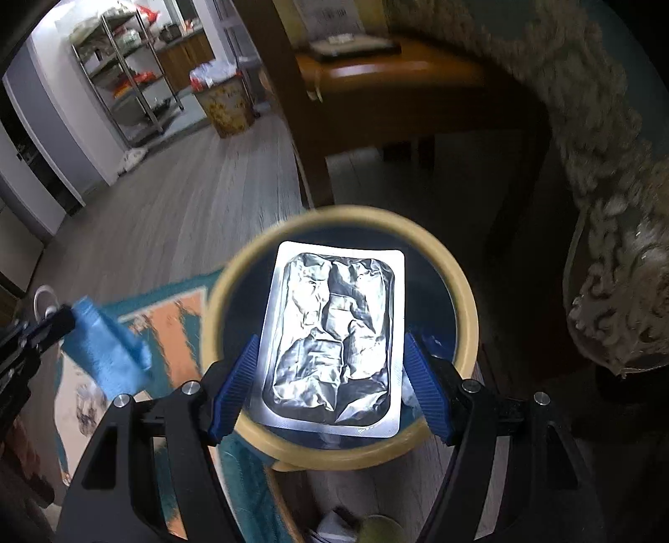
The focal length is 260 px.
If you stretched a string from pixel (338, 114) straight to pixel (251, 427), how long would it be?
About 0.276 m.
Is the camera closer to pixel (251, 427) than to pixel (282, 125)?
Yes.
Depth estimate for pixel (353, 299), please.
About 0.129 m.
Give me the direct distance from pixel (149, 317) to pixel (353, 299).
About 0.320 m.
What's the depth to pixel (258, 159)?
About 0.862 m.
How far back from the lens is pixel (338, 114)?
About 0.192 m.
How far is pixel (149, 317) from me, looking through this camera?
About 0.294 m.
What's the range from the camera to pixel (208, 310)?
About 0.244 m.
